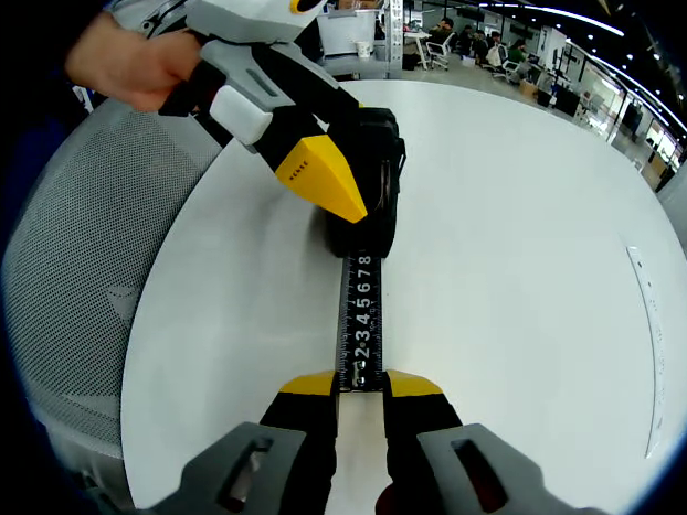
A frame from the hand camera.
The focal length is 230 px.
Please tell me the depth of the blade at pixel (359, 321) as seen from the camera. In inches, please.
=> roughly 4.9 inches
Please tell me the depth of the surface at (360, 385) as seen from the camera. In inches, please.
=> roughly 4.2 inches
Please tell me the depth of the surface at (422, 220) as seen from the camera. In inches, please.
=> roughly 7.0 inches
Please tell me the depth of the surface at (325, 388) as seen from the camera. In inches, please.
=> roughly 3.4 inches
Please tell me the depth of the surface at (478, 245) as seen from the camera. In inches, please.
=> roughly 6.3 inches
Please tell me the depth of the surface at (501, 392) as seen from the camera. In inches, please.
=> roughly 4.0 inches
